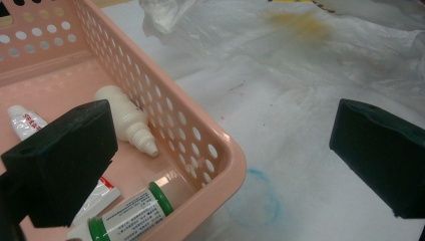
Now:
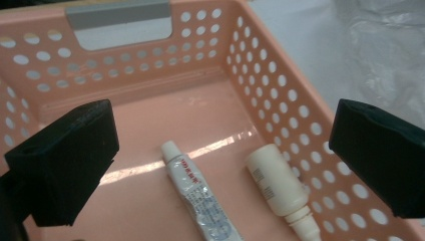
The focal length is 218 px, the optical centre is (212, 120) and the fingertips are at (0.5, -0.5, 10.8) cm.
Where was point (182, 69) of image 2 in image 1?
[46, 56]
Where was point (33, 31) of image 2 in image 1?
out of view
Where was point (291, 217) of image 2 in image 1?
[127, 133]
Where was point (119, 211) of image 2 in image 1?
out of view
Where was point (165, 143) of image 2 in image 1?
[10, 107]
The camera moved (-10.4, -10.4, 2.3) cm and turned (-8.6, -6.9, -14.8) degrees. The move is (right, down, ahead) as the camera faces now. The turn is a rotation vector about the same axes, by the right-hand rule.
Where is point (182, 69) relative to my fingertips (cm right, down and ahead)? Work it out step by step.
Same point in image 1: (46, 56)
Lens distortion: small
Corrected for the turn = (46, 56) rotated by (8.6, 6.9, 14.8) degrees = (99, -12)
Parallax in x = 99 - 182 = -83 px
Pixels from centre = 99 - 212 = -113 px
Depth = (focal length * move right - pixels from centre * move ahead) / parallax = (218 * (-10.4) - (-113) * 2.3) / (-83) = (-2267.2 - (-259.9)) / (-83) = -2007.3 / (-83) = 24.2 cm
Right of the camera = (x - centre x) * depth / focal length = (182 - 212) * 24.2 / 218 = -3.3 cm
Down from the camera = (y - centre y) * depth / focal length = (69 - 120) * 24.2 / 218 = -5.7 cm
From the fingertips = (right, down, depth) - fingertips = (-3.3, -5.7, 24.2) - (0.5, -0.5, 10.8) = (-3.8, -5.2, 13.4) cm
Would closing now pinch that exact spot? no
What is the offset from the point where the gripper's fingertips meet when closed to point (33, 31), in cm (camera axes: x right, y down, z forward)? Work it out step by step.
Same point in image 1: out of view, so can't triangulate
Depth by eye ≈ 15.8 cm
Right of the camera = (x - centre x) * depth / focal length = (33 - 212) * 15.8 / 218 = -13.0 cm
Down from the camera = (y - centre y) * depth / focal length = (31 - 120) * 15.8 / 218 = -6.5 cm
From the fingertips = (right, down, depth) - fingertips = (-13.0, -6.5, 15.8) - (0.5, -0.5, 10.8) = (-13.5, -6.0, 5.0) cm
Would closing now pinch that exact spot? no
